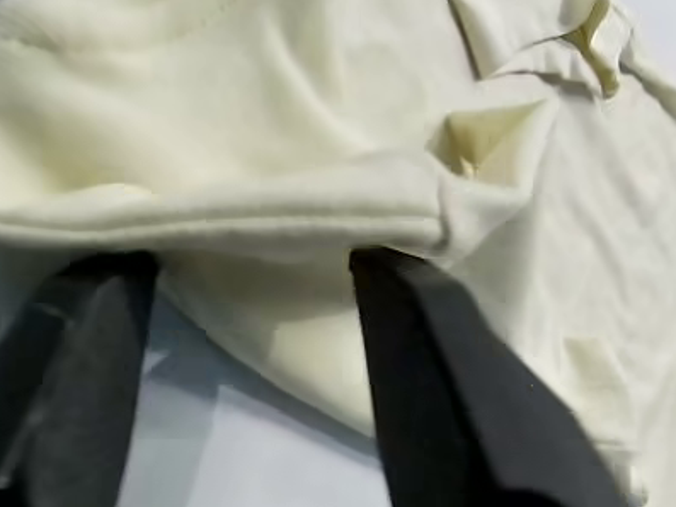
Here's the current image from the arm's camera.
> camera to pixel (372,223) distance pls
Report lengths in cm.
8.7 cm
> How far is pixel (382,385) from where the picture was taken, in cm?
8.3 cm
> what is distance of pixel (24,222) to the camera
Report lengths in cm.
6.9 cm
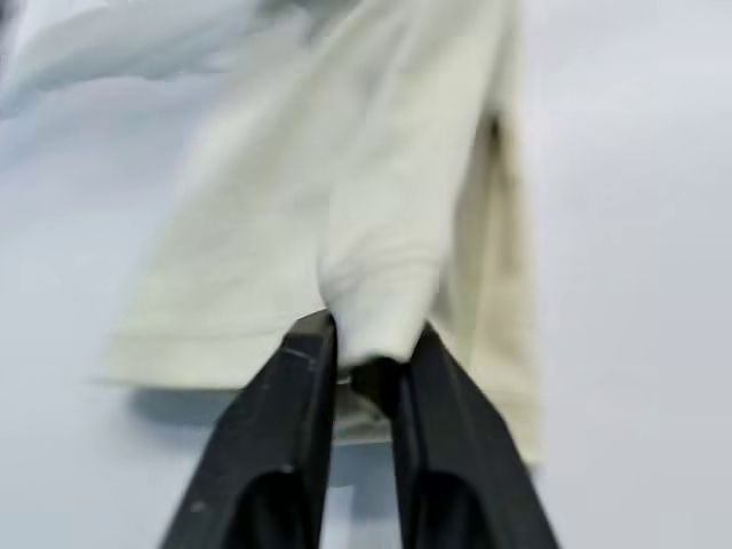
> camera to pixel (516,382) distance pls
Report lengths in cm.
10.9 cm
> How far is pixel (292,352) from where the picture was taken, in cm?
6.9 cm
> what is distance of pixel (499,312) to the camera
Report lengths in cm.
11.7 cm
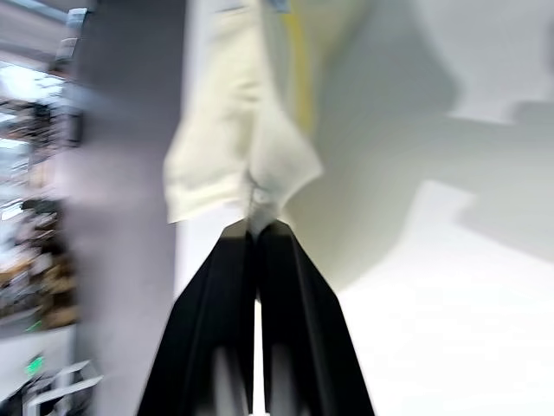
> camera to pixel (260,201) distance pls
Report lengths in cm.
8.8 cm
> How far is pixel (466,80) from where the picture was taken, in cm?
16.0 cm
> what is distance of pixel (265,243) to the camera
Report lengths in cm.
7.5 cm
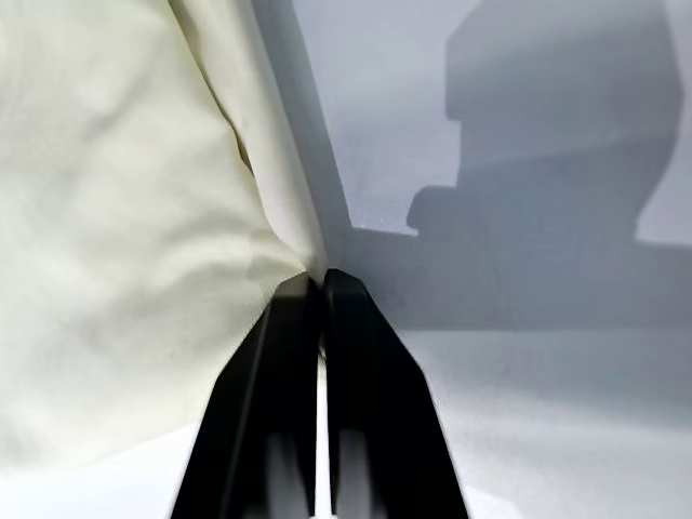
> camera to pixel (110,155) distance pls
Report lengths in cm.
10.4 cm
> How far is pixel (427,251) from where the picture was taken, in cm?
9.0 cm
> what is distance of pixel (530,151) to the camera
Report lengths in cm.
7.6 cm
